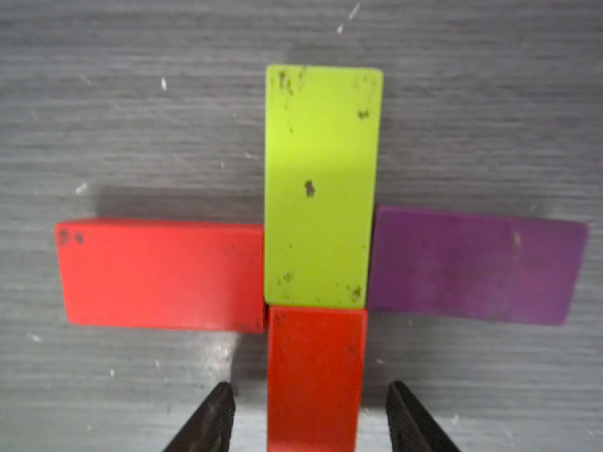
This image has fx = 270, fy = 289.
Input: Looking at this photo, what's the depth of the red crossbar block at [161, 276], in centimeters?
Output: Around 7.7 cm.
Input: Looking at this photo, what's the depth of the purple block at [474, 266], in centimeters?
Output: Around 7.4 cm.
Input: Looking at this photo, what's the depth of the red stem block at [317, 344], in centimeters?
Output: Around 7.7 cm.
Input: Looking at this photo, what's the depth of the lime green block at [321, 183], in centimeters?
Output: Around 6.9 cm.
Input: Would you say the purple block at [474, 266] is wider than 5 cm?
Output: no
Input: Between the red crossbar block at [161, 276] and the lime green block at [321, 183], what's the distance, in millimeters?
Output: About 52 mm.
